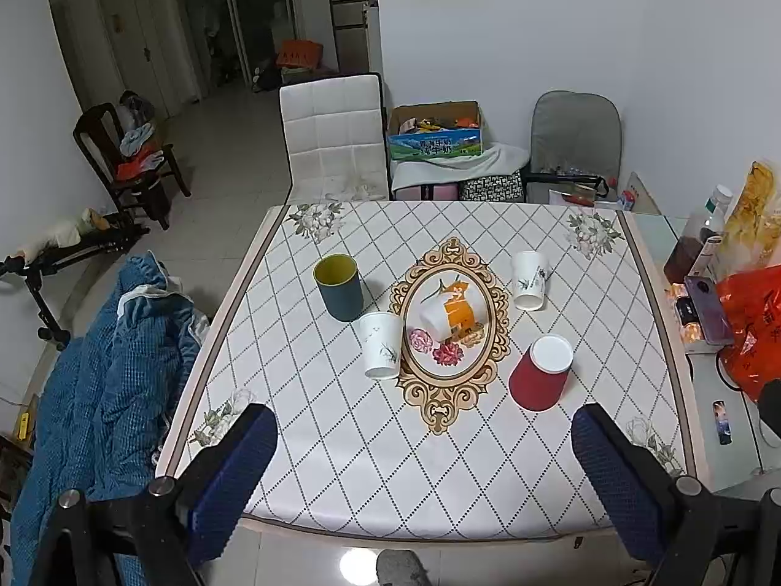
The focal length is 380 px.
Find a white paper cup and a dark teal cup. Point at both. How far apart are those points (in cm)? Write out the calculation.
White paper cup: pixel (380, 331), depth ≈ 56.7 cm
Dark teal cup: pixel (336, 273), depth ≈ 61.8 cm
Gap in the image plane ≈ 12.3 cm
Depth gap = 61.8 − 56.7 = 5.1 cm
Straight-line distance = √(gap in the image plane² + depth gap²) = √(12.3² + 5.1²) = 13.3 cm
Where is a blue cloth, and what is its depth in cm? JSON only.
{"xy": [114, 386], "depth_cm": 80.3}
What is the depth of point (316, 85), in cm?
122.0
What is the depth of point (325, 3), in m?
2.975
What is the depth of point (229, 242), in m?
1.932
